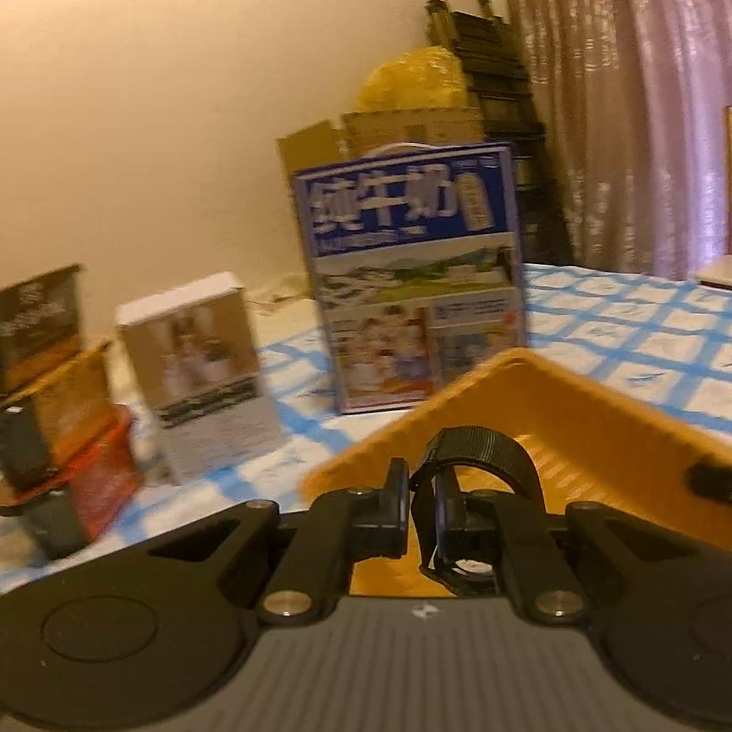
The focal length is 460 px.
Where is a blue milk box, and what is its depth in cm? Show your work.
Pixel: (413, 259)
Edges: (314, 294), (521, 260)
Size in pixels = sqrt((521 - 314)^2 + (294 - 260)^2) = 210 px
Actual size: about 22.2 cm
Depth = focal length * actual size / size in pixels = 460 * 22.2 / 210 = 48.6 cm
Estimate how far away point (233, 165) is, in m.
1.135
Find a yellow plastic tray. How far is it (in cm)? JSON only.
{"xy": [596, 444], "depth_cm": 31.2}
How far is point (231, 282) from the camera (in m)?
0.438
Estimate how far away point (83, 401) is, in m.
0.359
